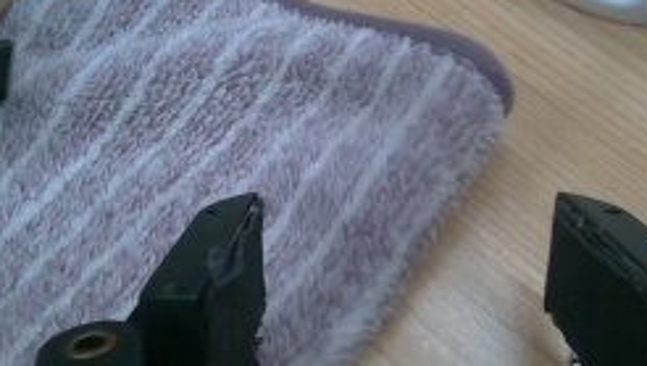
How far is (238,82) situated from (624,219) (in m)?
0.098

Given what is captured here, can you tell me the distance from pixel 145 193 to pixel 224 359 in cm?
7.5

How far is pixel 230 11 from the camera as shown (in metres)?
0.160

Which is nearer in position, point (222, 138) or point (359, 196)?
point (359, 196)

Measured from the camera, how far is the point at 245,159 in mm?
140

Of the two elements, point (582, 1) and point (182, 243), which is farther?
point (582, 1)

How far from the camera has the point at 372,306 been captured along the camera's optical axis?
4.61 inches

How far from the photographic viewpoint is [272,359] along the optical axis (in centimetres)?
11.6

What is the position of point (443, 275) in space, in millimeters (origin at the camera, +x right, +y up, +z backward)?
(27, -21, -128)

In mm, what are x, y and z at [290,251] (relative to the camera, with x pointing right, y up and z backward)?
(-7, -15, -125)

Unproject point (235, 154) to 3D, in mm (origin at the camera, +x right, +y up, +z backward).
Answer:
(-21, 7, -142)

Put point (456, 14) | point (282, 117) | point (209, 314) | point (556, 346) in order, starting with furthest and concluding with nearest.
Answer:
point (456, 14)
point (282, 117)
point (556, 346)
point (209, 314)

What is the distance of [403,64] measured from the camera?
13.3cm

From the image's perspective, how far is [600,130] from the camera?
0.454 ft

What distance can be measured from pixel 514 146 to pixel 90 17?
122 millimetres

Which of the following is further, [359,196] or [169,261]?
[359,196]

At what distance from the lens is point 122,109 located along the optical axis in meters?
0.152

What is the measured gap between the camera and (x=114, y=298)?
128 mm

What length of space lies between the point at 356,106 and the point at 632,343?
82 millimetres

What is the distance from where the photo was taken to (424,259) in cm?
13.1

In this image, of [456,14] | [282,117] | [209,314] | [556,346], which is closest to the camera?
[209,314]

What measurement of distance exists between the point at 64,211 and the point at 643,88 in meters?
0.148

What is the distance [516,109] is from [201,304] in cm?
10.6
